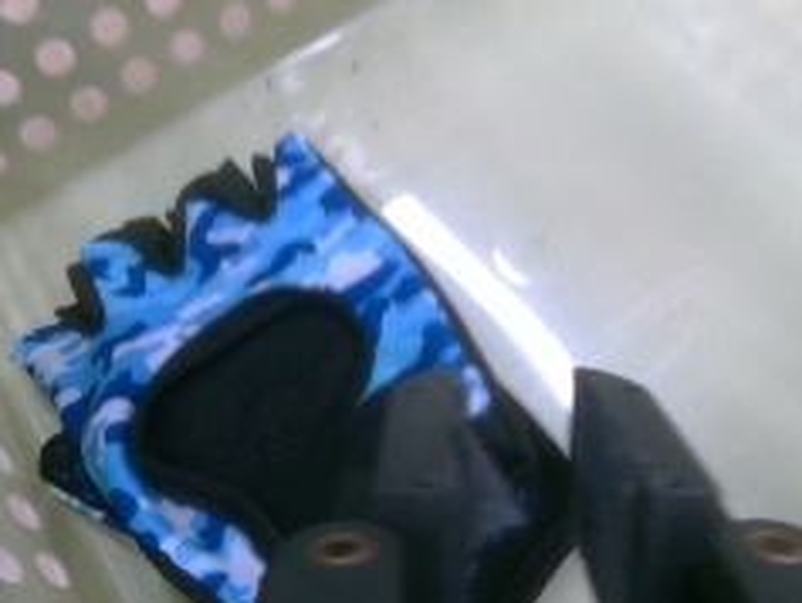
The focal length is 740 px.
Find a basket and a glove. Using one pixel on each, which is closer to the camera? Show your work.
Basket: at (783, 188), depth: about 19.8 cm
Glove: at (258, 309), depth: about 16.7 cm
Comparison: 16.7 < 19.8
Closer: glove
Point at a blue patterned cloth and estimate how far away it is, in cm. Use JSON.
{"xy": [319, 248], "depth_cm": 17.5}
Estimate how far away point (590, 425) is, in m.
0.092
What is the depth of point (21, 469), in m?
0.167
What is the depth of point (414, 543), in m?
0.074
